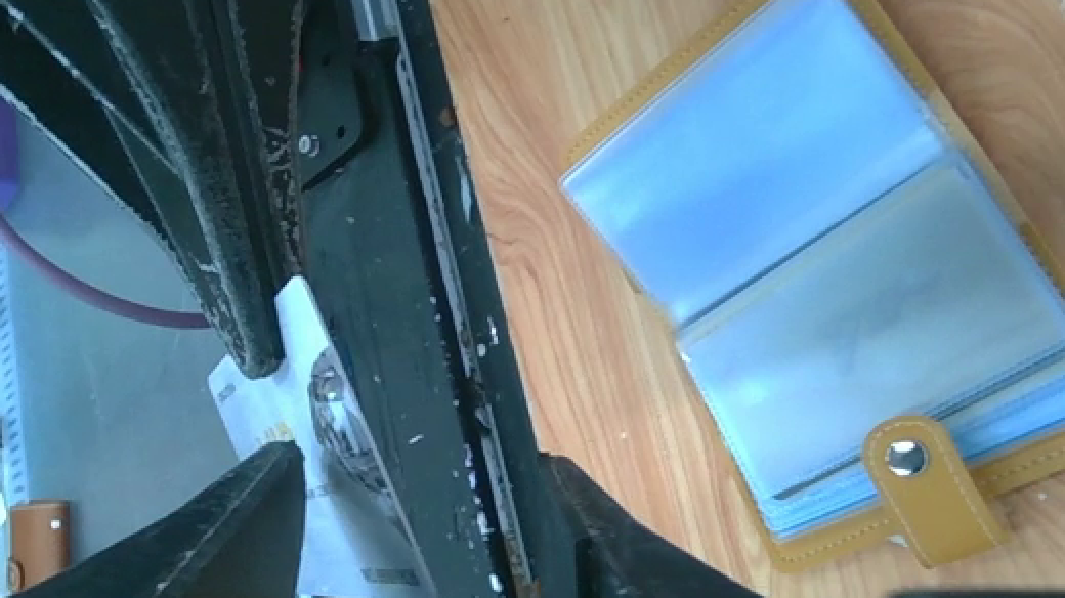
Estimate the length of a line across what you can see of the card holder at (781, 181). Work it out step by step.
Actual span ≈ 9.8 cm
Edges: (694, 384), (998, 175)
Span in the image = sqrt((998 - 694)^2 + (384 - 175)^2) = 369 px
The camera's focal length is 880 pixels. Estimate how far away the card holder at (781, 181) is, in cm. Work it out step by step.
Distance from the camera = focal length * actual span / span in the image = 880 * 9.8 / 369 = 23.4 cm
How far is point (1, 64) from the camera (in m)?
0.152
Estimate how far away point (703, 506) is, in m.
0.285
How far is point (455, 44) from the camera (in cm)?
37.4
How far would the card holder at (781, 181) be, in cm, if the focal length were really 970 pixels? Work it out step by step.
Distance from the camera = focal length * actual span / span in the image = 970 * 9.8 / 369 = 25.8 cm
